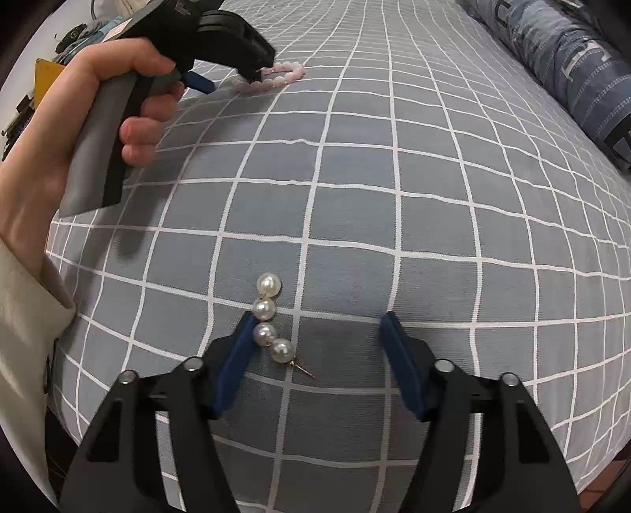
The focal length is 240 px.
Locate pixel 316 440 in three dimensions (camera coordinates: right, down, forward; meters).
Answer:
(-0.003, 0.086, 0.090)

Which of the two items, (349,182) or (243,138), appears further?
(243,138)

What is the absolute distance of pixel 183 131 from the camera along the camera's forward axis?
17.7 cm

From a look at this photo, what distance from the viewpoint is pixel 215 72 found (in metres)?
0.238

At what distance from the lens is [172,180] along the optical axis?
152mm

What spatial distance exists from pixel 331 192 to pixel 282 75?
0.597ft

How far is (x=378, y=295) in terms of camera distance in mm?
117

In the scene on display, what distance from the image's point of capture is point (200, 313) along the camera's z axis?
116 millimetres

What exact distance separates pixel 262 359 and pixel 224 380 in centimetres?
3.7

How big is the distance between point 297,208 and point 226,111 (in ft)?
0.451

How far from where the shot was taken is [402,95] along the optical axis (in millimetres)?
183

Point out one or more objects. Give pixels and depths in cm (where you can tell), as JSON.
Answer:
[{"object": "pearl earring", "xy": [265, 335], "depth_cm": 10.7}, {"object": "blue patterned quilt", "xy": [572, 67]}]

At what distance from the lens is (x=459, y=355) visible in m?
0.103

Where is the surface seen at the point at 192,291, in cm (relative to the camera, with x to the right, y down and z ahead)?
(-7.2, 1.9, 12.1)

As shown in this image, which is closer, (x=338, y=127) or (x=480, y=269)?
(x=480, y=269)

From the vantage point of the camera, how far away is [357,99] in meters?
0.180

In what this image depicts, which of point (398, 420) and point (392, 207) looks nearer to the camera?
point (398, 420)

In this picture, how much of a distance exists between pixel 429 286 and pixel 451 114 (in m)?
0.168
